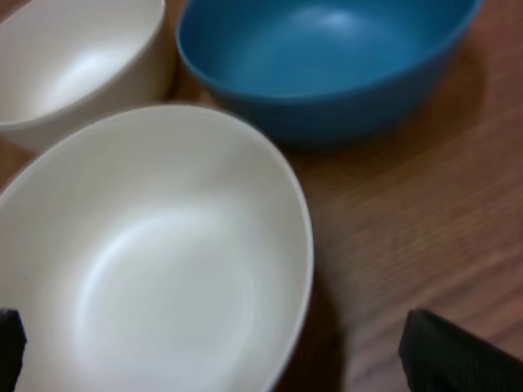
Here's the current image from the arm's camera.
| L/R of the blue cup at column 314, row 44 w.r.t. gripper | right |
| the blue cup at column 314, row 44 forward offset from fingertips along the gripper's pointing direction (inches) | 8.9 |
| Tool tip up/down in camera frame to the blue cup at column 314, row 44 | up |
